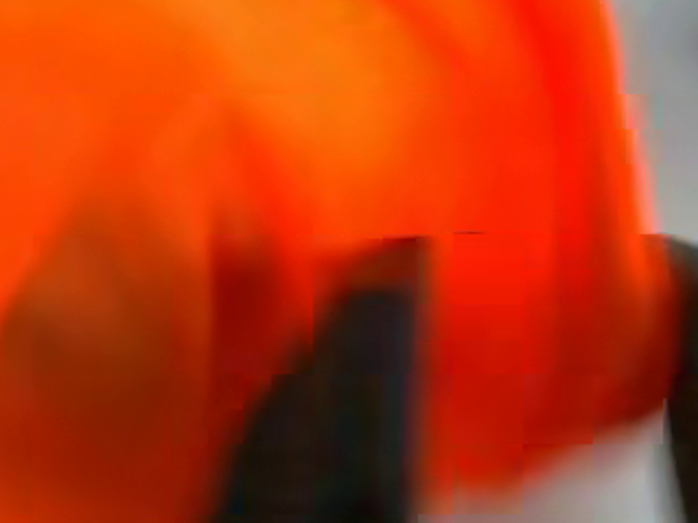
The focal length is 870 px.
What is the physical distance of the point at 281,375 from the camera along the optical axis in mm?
73

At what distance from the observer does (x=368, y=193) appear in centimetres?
10.2

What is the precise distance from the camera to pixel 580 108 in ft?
0.343

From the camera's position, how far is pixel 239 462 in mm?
68

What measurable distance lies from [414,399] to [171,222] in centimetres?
4.2

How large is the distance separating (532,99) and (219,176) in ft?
0.133

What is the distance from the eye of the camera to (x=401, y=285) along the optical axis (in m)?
0.083

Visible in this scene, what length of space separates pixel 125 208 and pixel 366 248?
29mm

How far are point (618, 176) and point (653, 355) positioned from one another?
0.023 m

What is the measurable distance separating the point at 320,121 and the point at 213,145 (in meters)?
0.013

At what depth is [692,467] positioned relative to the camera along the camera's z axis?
76 mm

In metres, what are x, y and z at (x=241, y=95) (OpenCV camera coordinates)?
(-0.013, -0.020, 0.106)

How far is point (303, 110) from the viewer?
0.106 m

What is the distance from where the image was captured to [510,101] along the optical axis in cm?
10.9

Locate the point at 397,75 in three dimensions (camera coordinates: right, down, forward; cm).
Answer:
(0.6, -2.4, 11.1)

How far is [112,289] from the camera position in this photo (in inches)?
3.98

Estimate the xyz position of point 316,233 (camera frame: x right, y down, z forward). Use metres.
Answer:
(-0.003, -0.003, 0.098)
